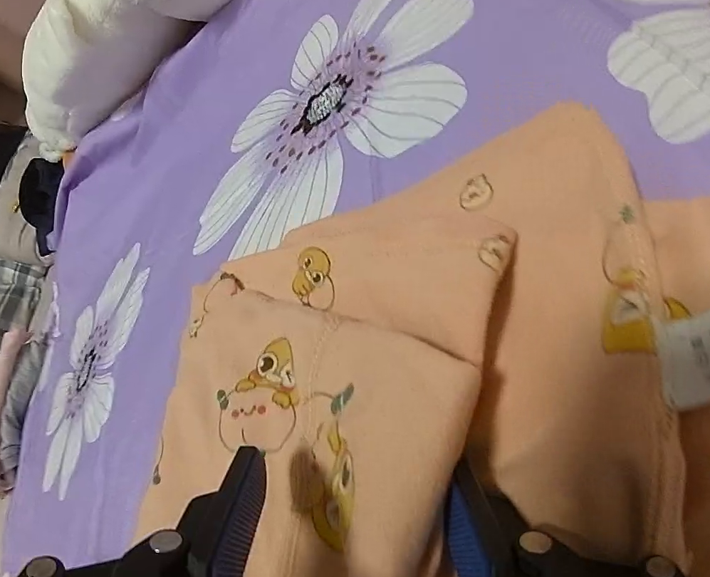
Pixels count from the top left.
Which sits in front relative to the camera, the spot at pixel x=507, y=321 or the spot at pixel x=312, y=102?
spot at pixel x=507, y=321

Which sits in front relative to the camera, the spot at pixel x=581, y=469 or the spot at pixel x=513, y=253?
spot at pixel x=581, y=469

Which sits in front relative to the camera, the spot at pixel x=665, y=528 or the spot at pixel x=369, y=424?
spot at pixel x=665, y=528

